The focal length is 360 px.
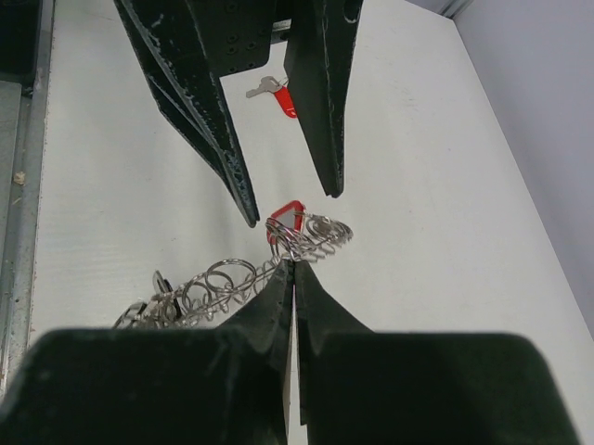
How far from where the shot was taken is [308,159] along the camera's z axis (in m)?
0.424

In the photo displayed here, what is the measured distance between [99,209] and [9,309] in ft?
0.308

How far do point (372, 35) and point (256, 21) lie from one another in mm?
511

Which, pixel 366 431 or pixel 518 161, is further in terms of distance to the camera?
pixel 518 161

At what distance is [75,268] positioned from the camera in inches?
10.79

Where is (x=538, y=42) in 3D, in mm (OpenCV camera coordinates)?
(425, -324, 632)

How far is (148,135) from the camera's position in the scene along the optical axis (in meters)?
0.344

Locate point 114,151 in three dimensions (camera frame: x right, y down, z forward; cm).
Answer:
(-16.5, -6.6, 32.3)

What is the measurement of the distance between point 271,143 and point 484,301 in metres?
0.335

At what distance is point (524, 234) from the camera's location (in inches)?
22.17

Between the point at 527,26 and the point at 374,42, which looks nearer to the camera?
the point at 374,42

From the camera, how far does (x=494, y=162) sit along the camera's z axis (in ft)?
1.986

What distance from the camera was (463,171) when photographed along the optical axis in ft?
1.823

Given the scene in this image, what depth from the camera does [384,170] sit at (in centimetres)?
47.6

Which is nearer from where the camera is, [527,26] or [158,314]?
[158,314]

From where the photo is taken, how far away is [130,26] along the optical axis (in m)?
0.126

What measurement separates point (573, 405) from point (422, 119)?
17.32 inches

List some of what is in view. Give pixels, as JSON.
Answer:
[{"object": "red-headed key", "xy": [281, 95]}, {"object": "keyring", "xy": [223, 283]}]
